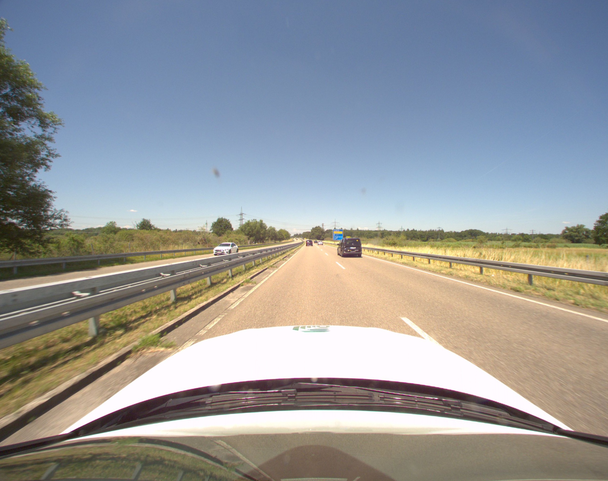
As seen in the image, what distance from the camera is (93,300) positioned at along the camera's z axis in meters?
3.25

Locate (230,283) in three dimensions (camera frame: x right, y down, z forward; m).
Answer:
(-2.58, 1.43, 7.53)

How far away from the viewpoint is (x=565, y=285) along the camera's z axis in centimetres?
694

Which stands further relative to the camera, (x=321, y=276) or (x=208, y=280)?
(x=321, y=276)

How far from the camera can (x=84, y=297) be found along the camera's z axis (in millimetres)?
3774

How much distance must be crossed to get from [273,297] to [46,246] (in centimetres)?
1682

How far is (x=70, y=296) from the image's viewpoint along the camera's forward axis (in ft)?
11.8

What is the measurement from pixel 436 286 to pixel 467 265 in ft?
15.0

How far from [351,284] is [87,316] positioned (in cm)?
651

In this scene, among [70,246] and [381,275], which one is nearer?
[381,275]

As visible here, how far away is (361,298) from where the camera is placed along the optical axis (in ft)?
19.3

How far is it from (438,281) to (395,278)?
146 cm

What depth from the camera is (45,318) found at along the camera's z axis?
2.74 meters

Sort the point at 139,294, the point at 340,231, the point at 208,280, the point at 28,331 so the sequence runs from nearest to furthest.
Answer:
the point at 28,331 → the point at 139,294 → the point at 208,280 → the point at 340,231

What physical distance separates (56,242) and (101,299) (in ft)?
53.9

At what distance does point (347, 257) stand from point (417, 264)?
670cm

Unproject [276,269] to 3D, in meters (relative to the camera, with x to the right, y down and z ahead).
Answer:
(-1.62, 1.57, 11.77)

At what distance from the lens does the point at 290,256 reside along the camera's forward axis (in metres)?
21.0

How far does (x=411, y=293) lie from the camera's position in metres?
6.42

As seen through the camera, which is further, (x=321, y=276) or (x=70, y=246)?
(x=70, y=246)

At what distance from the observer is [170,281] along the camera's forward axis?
510 cm

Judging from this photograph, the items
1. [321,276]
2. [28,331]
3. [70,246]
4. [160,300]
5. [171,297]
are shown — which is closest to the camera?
[28,331]

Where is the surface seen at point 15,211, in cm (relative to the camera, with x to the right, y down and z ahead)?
(-1459, -135, 1132)
